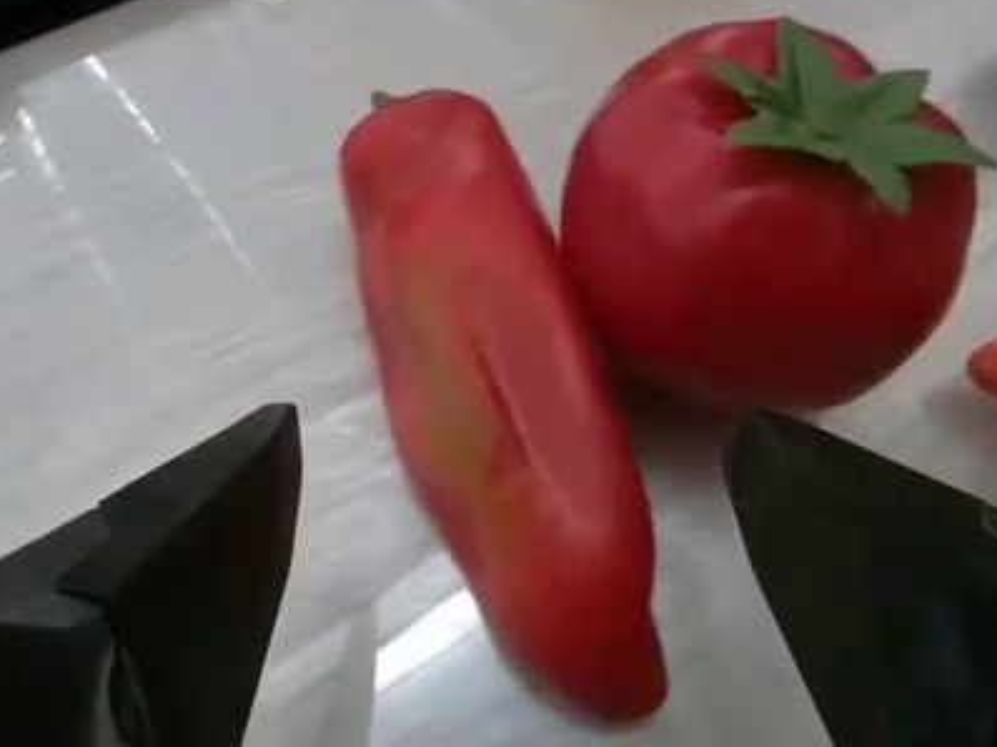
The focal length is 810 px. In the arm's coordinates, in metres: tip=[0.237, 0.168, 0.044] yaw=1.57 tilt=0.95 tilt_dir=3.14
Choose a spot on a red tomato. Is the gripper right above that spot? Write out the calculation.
Red tomato: at (770, 209)
Spot straight below the gripper: (500, 519)
Offset right in the image ≈ 0.040 m
Offset up in the image ≈ 0.034 m
Image right, in the arm's axes = (cos(yaw), sin(yaw)) = (cos(1.57), sin(1.57)) = (0.001, 1.000)
Image up, in the arm's axes = (-sin(yaw), cos(yaw)) = (-1.000, 0.001)
Move = offset right × image right + offset up × image up = 0.040 × (0.001, 1.000) + 0.034 × (-1.000, 0.001) = (-0.034, 0.040) m
Goal = tip + move = (0.237, 0.168) + (-0.034, 0.040) = (0.203, 0.208) m
Length of the move = √((-0.034)² + 0.040²) = 0.052 m
Lined up (within 0.02 m)? 0.052 ≥ 0.02, so no
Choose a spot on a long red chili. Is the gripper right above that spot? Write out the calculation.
Long red chili: at (494, 397)
Spot straight below the gripper: (500, 519)
Offset right in the image ≈ -0.001 m
Offset up in the image ≈ 0.019 m
Image right, in the arm's axes = (cos(yaw), sin(yaw)) = (cos(1.57), sin(1.57)) = (0.001, 1.000)
Image up, in the arm's axes = (-sin(yaw), cos(yaw)) = (-1.000, 0.001)
Move = offset right × image right + offset up × image up = -0.001 × (0.001, 1.000) + 0.019 × (-1.000, 0.001) = (-0.019, -0.001) m
Goal = tip + move = (0.237, 0.168) + (-0.019, -0.001) = (0.218, 0.167) m
Length of the move = √((-0.019)² + (-0.001)²) = 0.019 m
Lined up (within 0.02 m)? 0.019 < 0.02, so yes
